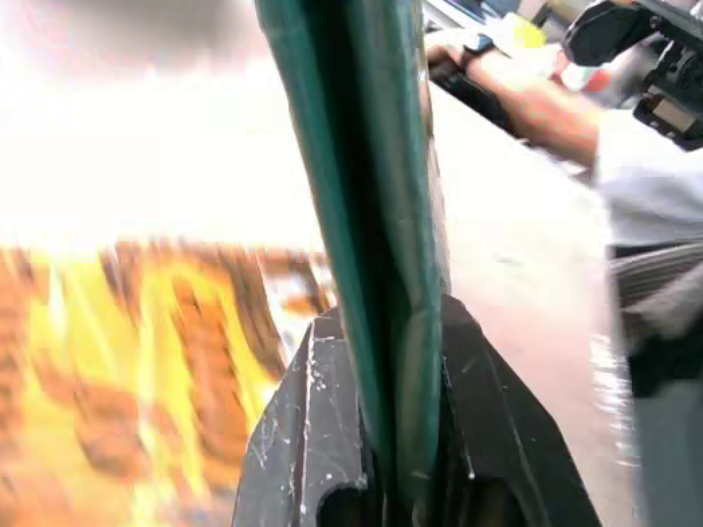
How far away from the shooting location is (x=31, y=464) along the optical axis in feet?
0.42

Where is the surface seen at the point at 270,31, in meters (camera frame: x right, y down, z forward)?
(-0.008, -0.024, 0.055)

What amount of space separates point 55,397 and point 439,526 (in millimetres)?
124

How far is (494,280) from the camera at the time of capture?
1.243ft

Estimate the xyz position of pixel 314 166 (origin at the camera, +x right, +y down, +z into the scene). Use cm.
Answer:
(-0.4, -1.0, 5.6)

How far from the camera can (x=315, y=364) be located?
0.07 metres

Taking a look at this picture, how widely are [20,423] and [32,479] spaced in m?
0.02

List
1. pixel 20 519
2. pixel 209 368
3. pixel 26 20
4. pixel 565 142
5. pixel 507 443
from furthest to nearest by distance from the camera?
1. pixel 565 142
2. pixel 26 20
3. pixel 209 368
4. pixel 20 519
5. pixel 507 443

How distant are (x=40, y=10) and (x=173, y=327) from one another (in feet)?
0.87

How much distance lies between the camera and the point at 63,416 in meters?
0.14

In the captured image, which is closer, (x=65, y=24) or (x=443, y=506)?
(x=443, y=506)

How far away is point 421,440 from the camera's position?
0.06 metres

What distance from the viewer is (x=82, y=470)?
0.437 ft

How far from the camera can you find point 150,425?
0.495 feet

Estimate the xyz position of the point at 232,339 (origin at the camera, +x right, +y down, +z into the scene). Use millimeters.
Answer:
(-41, 27, 181)

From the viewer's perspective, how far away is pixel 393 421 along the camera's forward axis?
0.06 m

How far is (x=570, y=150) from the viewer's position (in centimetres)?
78.4

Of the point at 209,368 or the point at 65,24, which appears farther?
the point at 65,24

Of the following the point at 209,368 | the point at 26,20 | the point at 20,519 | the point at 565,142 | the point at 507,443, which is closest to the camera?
the point at 507,443

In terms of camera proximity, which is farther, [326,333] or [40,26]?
[40,26]

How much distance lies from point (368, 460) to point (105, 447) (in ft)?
0.36

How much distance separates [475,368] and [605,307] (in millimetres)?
455
